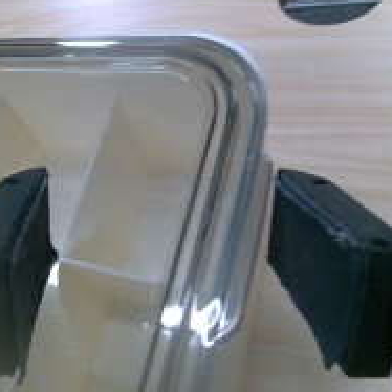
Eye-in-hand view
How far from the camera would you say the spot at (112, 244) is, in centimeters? 17.1 cm
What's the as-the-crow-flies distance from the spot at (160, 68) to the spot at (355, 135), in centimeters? 10.8 cm
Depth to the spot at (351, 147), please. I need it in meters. 0.192 m
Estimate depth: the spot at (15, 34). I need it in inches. 10.9 in
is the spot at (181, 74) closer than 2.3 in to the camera No
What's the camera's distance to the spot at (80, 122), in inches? 6.9 in
